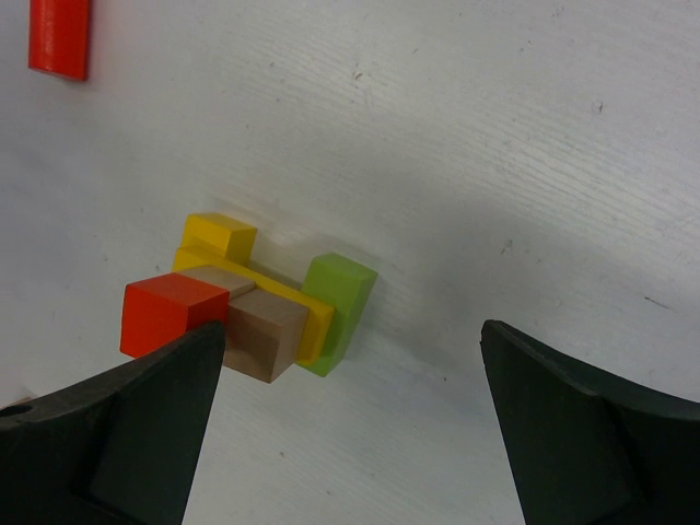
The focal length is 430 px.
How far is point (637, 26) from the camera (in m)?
0.159
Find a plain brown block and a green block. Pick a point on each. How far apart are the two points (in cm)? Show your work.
Plain brown block: pixel (268, 333), depth ≈ 15.7 cm
Green block: pixel (342, 301), depth ≈ 18.3 cm
Difference across the image ≈ 2.8 cm
Depth difference = 18.3 − 15.7 = 2.6 cm
Distance = √(difference across the image² + depth difference²) = √(2.8² + 2.6²) = 3.8 cm
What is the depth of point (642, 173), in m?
0.166
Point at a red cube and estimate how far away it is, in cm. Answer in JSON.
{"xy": [170, 311], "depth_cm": 13.9}
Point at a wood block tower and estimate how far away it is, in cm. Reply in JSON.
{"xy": [257, 306], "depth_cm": 16.5}
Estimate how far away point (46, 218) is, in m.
0.251
